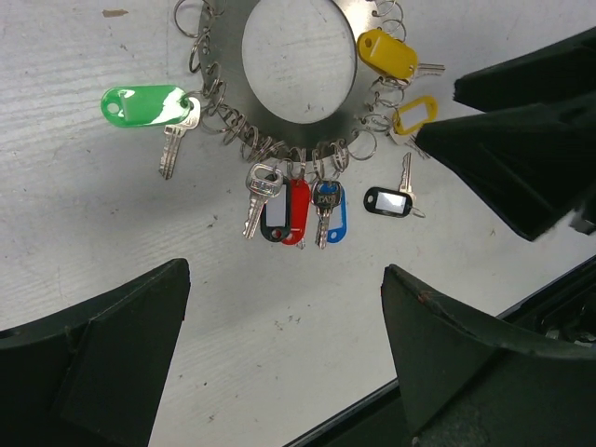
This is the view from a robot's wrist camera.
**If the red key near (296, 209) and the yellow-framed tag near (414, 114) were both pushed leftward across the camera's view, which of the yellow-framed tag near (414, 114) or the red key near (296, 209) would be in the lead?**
the red key

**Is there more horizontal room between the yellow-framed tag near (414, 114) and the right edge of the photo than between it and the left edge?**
no

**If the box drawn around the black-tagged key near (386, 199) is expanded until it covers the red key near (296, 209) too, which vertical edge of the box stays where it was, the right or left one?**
right

